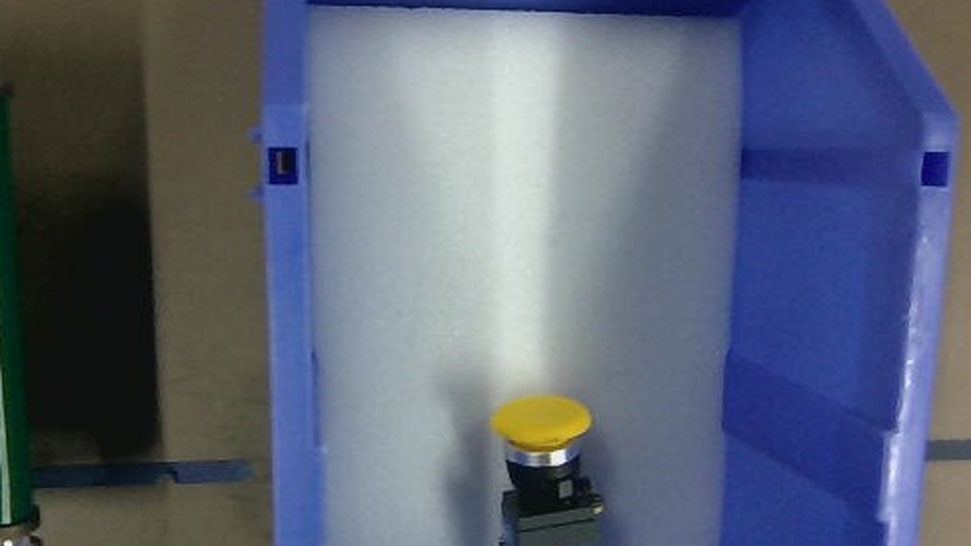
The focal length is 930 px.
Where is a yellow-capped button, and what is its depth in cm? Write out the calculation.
Location: (546, 423)
Edge pixels: (492, 424), (592, 424)
Size in the image = 592 − 492 = 100 px
Physical size ≈ 3.8 cm
Depth = focal length × physical size / size in the image = 930 × 3.8 / 100 = 35.3 cm
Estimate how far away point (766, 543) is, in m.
0.363
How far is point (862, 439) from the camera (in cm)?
30.3
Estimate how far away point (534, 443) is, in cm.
34.8
